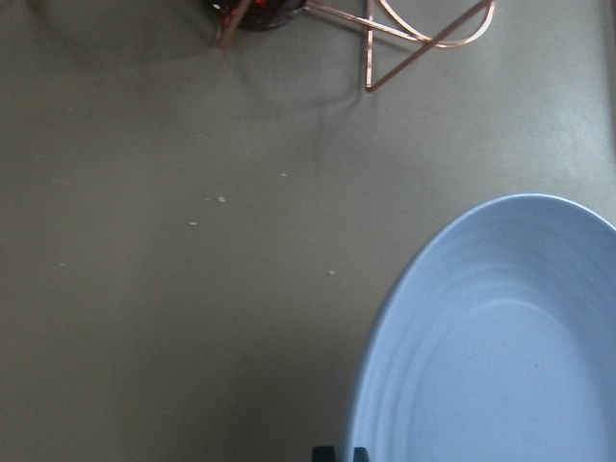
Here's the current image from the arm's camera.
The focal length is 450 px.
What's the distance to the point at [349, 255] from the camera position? about 24.5 centimetres
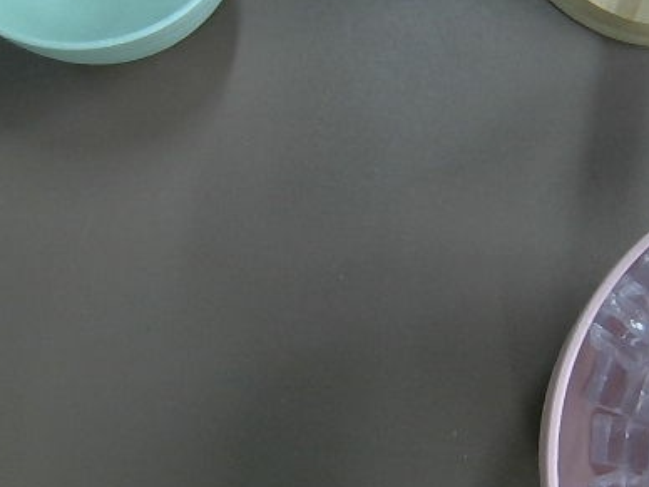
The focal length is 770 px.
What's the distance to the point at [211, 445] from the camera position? about 33.2 centimetres
